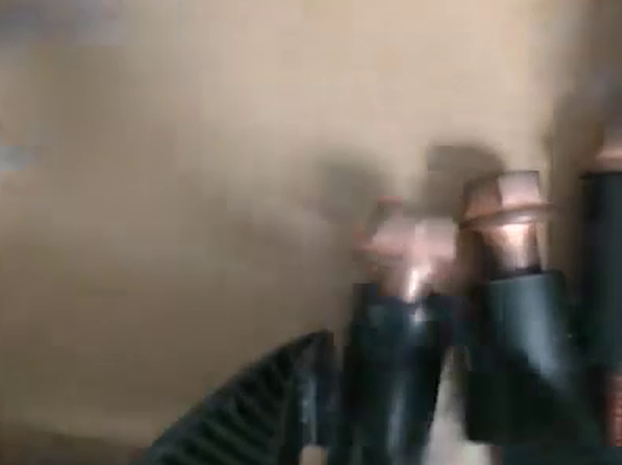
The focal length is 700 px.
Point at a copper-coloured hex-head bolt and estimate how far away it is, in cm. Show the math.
Location: (505, 204)
Edge pixels: (504, 173), (504, 276)
Span in pixels = 276 - 173 = 103 px
Physical span ≈ 1.9 cm
Depth = focal length * physical span / span in pixels = 700 * 1.9 / 103 = 12.9 cm
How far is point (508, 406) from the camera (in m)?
0.107
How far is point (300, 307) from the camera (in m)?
0.143
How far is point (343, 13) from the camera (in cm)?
15.1
